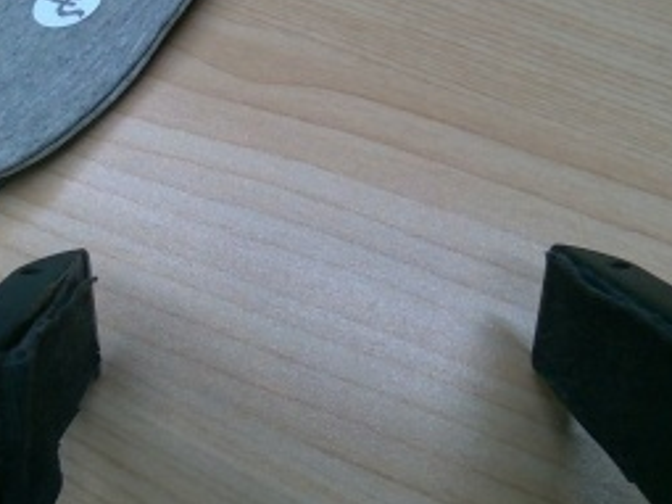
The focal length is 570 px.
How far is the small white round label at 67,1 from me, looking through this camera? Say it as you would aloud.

Five inches

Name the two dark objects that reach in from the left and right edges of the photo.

The gripper's fingers

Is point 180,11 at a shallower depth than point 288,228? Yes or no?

No

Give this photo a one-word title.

Tabletop

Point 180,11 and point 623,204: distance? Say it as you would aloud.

Four inches

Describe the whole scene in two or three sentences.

Two dark gripper fingers are spread apart over a light wooden surface with visible grain. In the top left corner is part of a grey, fabric-like item with a curved edge and a round white mark on it. Nothing is held between the fingers.

